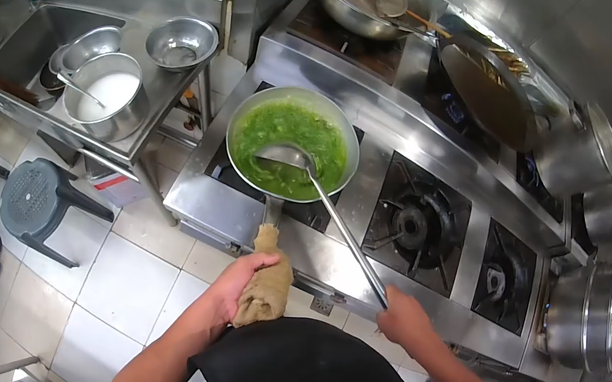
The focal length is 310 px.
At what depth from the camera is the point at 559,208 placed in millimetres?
836

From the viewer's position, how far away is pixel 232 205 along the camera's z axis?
26.60 inches

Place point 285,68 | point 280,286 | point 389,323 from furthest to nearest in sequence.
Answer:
1. point 285,68
2. point 389,323
3. point 280,286

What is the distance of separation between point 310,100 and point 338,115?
0.256ft

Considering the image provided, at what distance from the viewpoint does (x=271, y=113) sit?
72.7cm

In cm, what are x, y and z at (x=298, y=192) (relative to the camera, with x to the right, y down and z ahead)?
(-1.8, 0.4, 69.4)

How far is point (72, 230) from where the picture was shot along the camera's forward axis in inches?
46.18

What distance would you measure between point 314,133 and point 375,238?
0.291 meters

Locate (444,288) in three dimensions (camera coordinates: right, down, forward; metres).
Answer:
(0.382, 0.252, 0.752)

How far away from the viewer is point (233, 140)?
655 mm

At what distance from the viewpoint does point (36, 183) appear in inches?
33.16

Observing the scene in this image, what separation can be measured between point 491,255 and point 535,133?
1.426 ft

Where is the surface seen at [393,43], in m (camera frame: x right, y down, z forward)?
(0.270, -0.448, 0.840)

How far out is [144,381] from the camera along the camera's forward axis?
29.6 cm

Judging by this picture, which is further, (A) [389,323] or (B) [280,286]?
(A) [389,323]

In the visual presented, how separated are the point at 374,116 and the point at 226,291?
2.143 ft

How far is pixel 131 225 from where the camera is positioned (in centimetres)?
135.5

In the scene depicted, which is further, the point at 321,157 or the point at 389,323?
the point at 321,157

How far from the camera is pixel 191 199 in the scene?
2.196 ft

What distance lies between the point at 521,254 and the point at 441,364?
73.6 centimetres

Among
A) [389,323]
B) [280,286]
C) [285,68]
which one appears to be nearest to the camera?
[280,286]

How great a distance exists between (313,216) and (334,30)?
516mm
